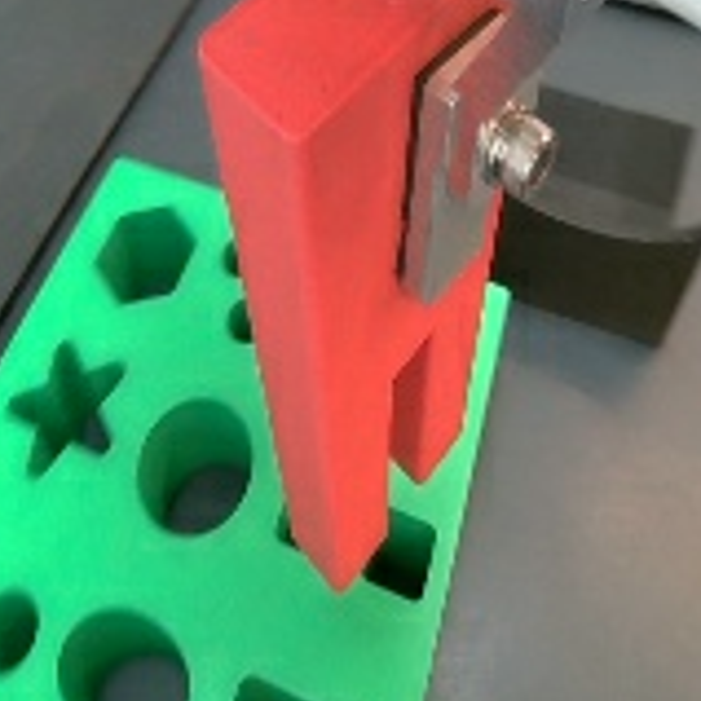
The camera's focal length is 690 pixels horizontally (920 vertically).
How far away does the green block near (x=11, y=504) sit from the point where this was shot? It may not be in the frame, in which case answer n/a. Answer: About 30.4 cm from the camera.
Report the depth value at the spot at pixel (x=398, y=28). Answer: Roughly 11.5 cm.
What distance separates the spot at pixel (x=632, y=156) from the camera? Answer: Roughly 42.5 cm.
